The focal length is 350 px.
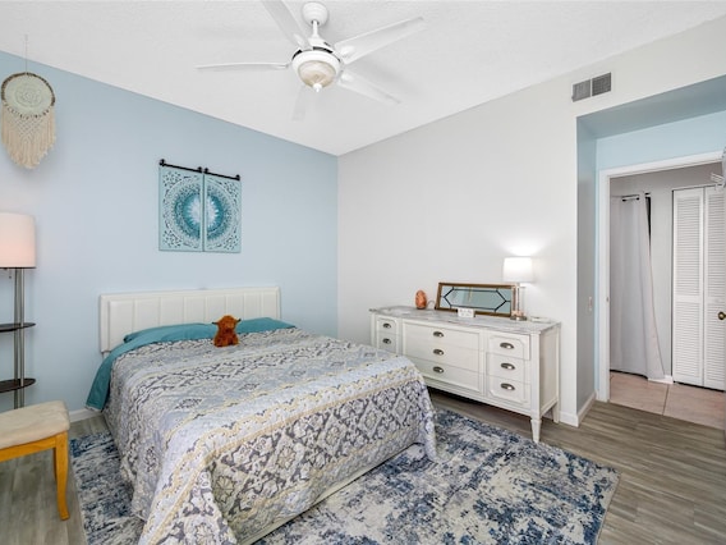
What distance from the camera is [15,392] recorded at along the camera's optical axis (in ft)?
8.65

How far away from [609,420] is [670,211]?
263 cm

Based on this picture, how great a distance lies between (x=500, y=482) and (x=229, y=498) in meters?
1.55

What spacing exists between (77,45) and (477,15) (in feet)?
9.28

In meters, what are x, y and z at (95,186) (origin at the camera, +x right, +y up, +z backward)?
(-2.32, 0.75, -3.05)

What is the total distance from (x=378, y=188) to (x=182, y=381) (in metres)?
3.24

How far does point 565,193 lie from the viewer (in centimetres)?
294

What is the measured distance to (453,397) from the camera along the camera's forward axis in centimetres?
352

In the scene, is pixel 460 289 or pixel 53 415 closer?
pixel 53 415

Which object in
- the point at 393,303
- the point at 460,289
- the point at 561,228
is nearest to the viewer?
the point at 561,228

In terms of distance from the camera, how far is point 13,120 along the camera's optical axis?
8.43 feet

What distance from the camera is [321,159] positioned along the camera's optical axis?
4834 millimetres

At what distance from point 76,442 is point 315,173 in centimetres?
367

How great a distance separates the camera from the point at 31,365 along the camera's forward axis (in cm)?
280

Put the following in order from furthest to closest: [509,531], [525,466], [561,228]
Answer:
[561,228] → [525,466] → [509,531]

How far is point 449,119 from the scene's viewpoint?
12.2 ft

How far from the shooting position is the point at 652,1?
2.12m

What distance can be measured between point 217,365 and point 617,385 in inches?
162

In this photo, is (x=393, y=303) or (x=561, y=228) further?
(x=393, y=303)

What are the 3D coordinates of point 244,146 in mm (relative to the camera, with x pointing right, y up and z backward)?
(-1347, 1439, -4003)

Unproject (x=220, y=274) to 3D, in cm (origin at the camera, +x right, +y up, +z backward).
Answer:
(-155, -2, -382)

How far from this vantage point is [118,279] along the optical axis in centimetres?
317
